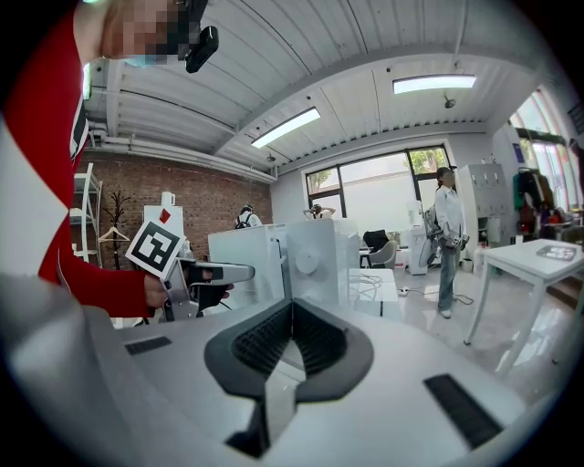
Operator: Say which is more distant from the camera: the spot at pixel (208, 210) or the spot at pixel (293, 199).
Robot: My answer is the spot at pixel (293, 199).
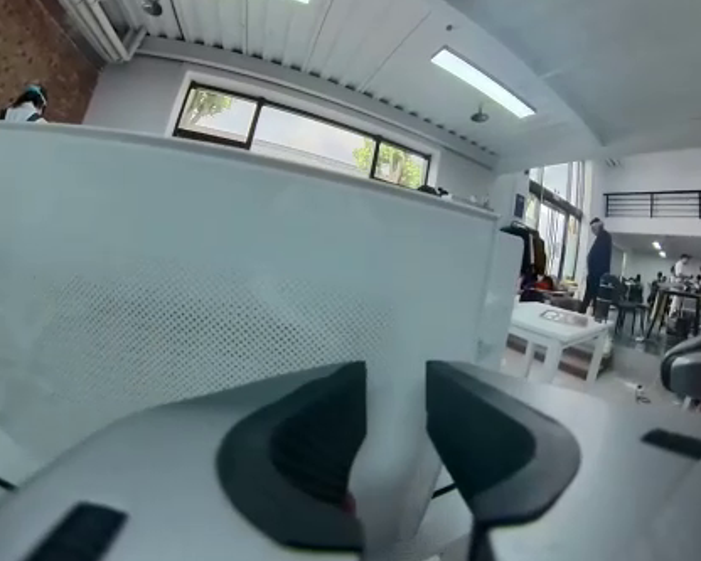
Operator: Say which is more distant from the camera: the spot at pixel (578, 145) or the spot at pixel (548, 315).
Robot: My answer is the spot at pixel (578, 145).
